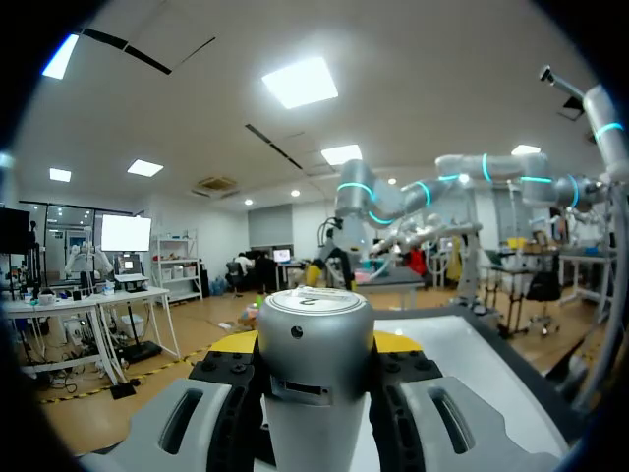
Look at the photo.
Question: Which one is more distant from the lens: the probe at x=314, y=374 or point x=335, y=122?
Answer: point x=335, y=122

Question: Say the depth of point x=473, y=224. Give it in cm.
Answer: 169.7 cm

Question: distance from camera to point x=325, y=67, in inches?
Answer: 52.4 in

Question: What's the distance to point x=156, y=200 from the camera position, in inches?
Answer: 145.6 in

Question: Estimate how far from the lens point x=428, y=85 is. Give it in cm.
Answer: 148.9 cm

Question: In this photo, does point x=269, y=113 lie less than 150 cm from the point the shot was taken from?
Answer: no

